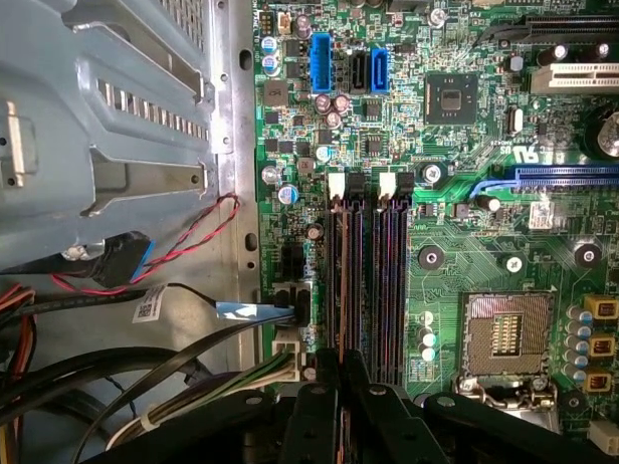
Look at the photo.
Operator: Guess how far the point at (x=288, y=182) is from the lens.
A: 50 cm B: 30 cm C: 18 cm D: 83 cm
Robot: C
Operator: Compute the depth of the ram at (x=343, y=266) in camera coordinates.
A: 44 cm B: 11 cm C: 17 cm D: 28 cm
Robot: C
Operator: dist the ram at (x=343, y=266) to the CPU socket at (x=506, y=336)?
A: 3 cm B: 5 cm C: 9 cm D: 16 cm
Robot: C
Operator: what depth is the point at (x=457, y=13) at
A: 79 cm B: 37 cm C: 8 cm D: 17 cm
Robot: D
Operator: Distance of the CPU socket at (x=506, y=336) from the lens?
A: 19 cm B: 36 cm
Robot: A
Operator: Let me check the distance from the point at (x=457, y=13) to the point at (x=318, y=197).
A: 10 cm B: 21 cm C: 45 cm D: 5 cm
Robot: A
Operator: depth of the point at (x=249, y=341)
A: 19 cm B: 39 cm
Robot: A
